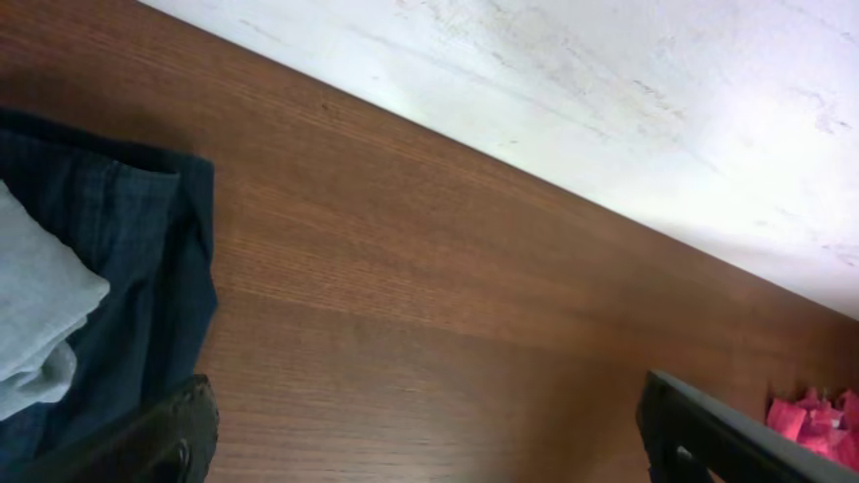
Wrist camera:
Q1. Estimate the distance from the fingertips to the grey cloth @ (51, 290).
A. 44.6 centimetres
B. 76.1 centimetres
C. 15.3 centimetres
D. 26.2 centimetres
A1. C.

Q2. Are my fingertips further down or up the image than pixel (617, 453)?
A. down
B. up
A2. B.

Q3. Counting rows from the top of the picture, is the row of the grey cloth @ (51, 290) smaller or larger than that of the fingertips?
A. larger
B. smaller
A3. B.

